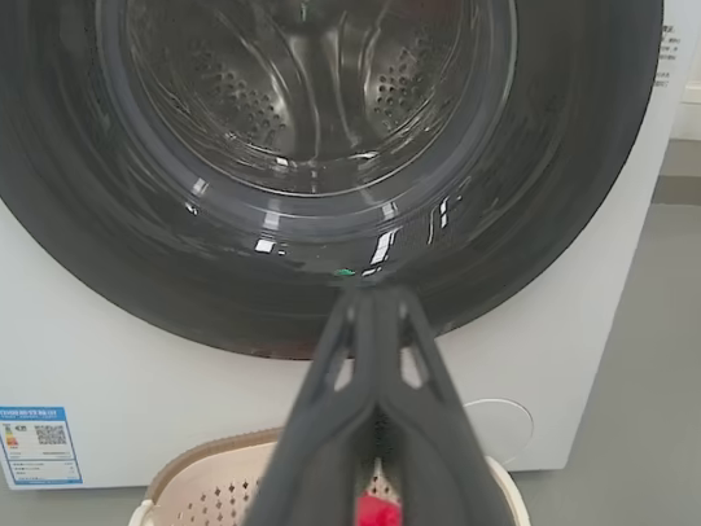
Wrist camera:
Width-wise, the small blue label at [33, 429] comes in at 2.6 in.
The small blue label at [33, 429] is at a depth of 22.5 in.
